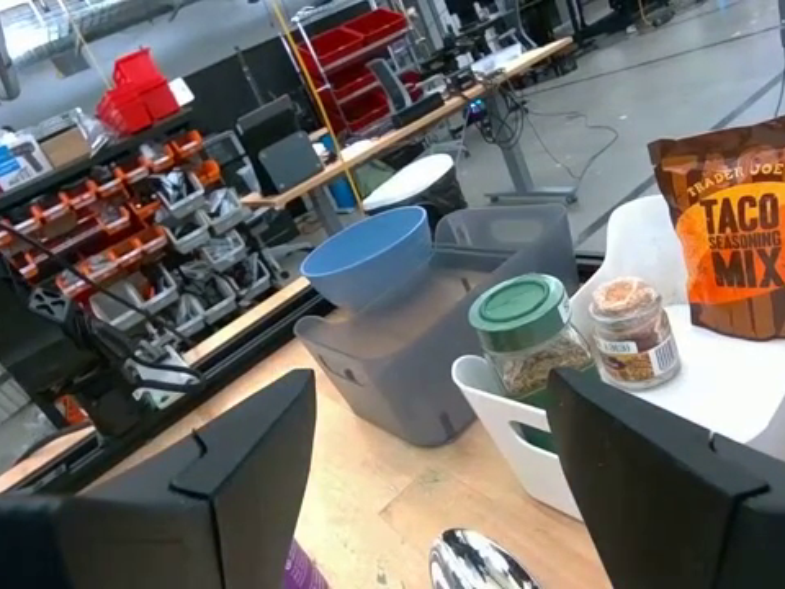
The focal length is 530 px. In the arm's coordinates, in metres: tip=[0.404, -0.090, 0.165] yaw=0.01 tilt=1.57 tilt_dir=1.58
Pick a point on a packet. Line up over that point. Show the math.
Packet: at (738, 174)
Spot straight below the gripper: below the image
Error right in the image ≈ 0.163 m
Error up in the image ≈ 0.175 m
Image right, in the arm's axes = (cos(yaw), sin(yaw)) = (cos(0.01), sin(0.01)) = (1.000, 0.010)
Image up, in the arm's axes = (-sin(yaw), cos(yaw)) = (-0.010, 1.000)
Move = error right × image right + error up × image up = 0.163 × (1.000, 0.010) + 0.175 × (-0.010, 1.000) = (0.161, 0.177) m
Target = tip + move = (0.404, -0.090) + (0.161, 0.177) = (0.565, 0.087) m
Distance to move = √(0.161² + 0.177²) = 0.239 m
Lined up to begin with (within 0.02 m)? 0.239 ≥ 0.02, so no
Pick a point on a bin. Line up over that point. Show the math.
Bin: at (483, 242)
Spot straight below the gripper: below the image
Error right in the image ≈ 0.045 m
Error up in the image ≈ 0.378 m
Image right, in the arm's axes = (cos(yaw), sin(yaw)) = (cos(0.01), sin(0.01)) = (1.000, 0.010)
Image up, in the arm's axes = (-sin(yaw), cos(yaw)) = (-0.010, 1.000)
Move = error right × image right + error up × image up = 0.045 × (1.000, 0.010) + 0.378 × (-0.010, 1.000) = (0.041, 0.378) m
Target = tip + move = (0.404, -0.090) + (0.041, 0.378) = (0.445, 0.288) m
Distance to move = √(0.041² + 0.378²) = 0.380 m
Lined up to begin with (within 0.02 m)? 0.380 ≥ 0.02, so no
